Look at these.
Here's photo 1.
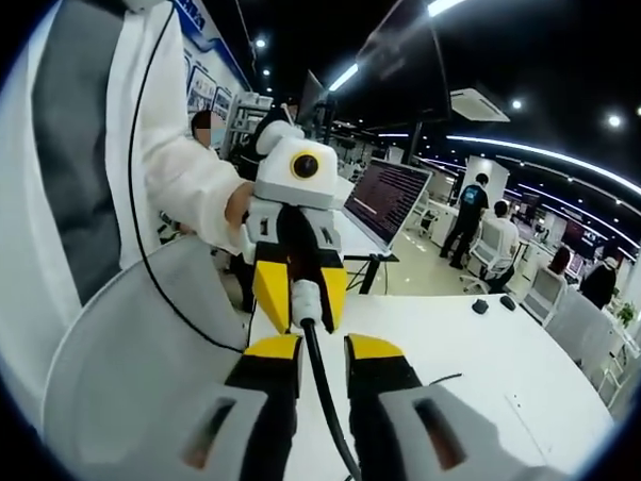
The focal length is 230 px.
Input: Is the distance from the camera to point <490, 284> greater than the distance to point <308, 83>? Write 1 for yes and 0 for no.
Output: 1
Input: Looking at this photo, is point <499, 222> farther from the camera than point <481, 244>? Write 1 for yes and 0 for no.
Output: 0
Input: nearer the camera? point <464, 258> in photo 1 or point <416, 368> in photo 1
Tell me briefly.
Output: Point <416, 368> in photo 1, I think.
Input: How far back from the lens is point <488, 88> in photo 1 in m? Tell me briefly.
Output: Estimated at 1.71 m.
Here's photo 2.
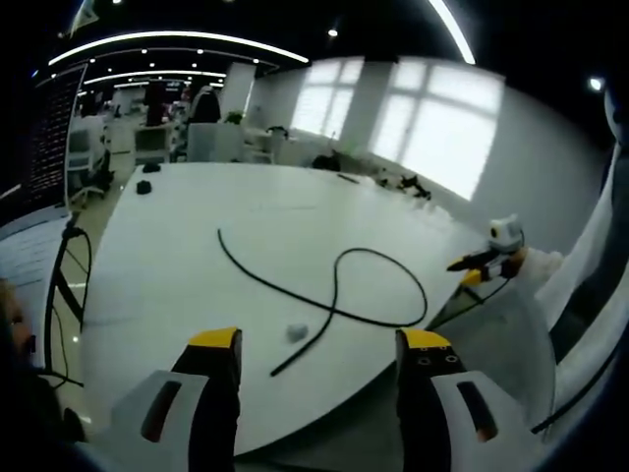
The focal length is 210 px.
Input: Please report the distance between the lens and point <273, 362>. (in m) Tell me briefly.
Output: 0.26 m, roughly.
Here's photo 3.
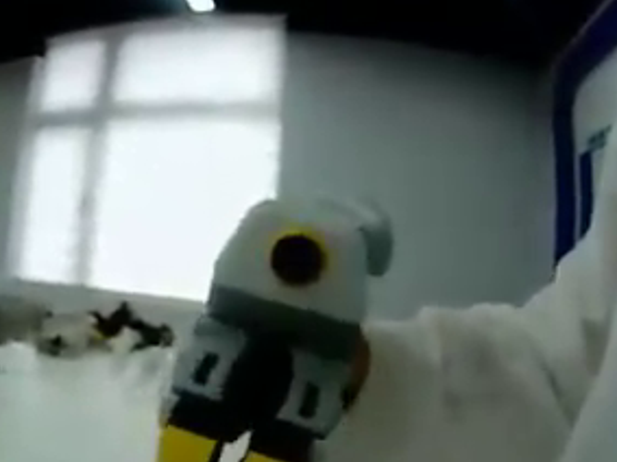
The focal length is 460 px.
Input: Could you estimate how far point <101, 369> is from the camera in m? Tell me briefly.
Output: Approximately 1.34 m.
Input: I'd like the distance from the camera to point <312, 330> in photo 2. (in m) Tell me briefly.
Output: Its depth is about 0.33 m.
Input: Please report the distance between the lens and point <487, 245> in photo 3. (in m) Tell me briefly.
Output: Depth: 2.41 m.
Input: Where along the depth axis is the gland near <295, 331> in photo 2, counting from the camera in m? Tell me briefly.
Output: Around 0.31 m.
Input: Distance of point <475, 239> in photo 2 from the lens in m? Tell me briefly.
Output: I'd estimate 1.30 m.
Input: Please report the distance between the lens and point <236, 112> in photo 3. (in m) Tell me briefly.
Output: Estimated at 2.55 m.
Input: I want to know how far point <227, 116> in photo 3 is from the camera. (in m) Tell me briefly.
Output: Point <227, 116> in photo 3 sits about 2.55 m away.
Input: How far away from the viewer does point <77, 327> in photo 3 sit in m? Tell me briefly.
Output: The camera is 1.48 m from point <77, 327> in photo 3.
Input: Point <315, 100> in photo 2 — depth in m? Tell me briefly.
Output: About 3.41 m from the camera.
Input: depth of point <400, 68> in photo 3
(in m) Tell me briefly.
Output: 2.53 m.
